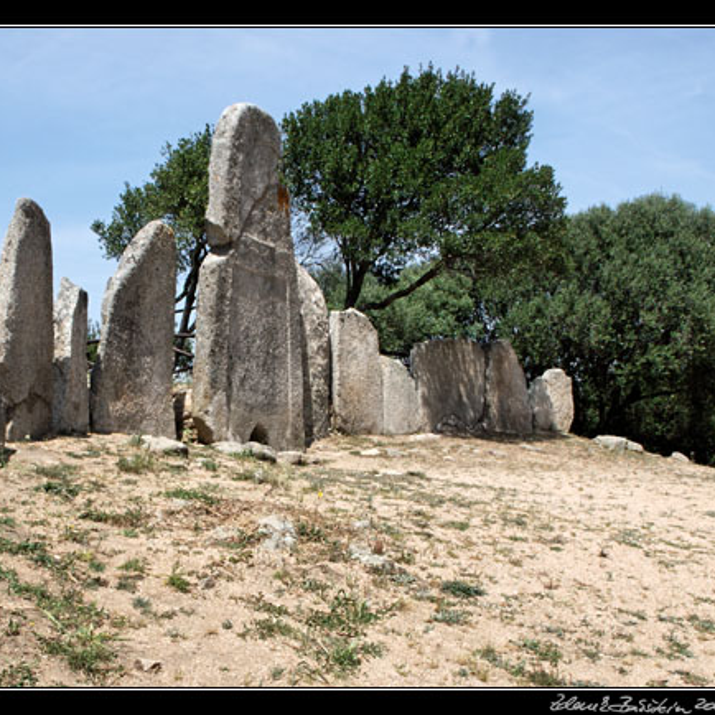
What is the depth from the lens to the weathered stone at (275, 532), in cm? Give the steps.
Edge pixels: (258, 530), (296, 530)
Real span across the view ≈ 28.4 cm
Span in the image = 296 − 258 = 38 px
Focal length ≈ 860 px
Distance = focal length × real span ÷ span in the image = 860 × 28.4 ÷ 38 = 642.7 cm
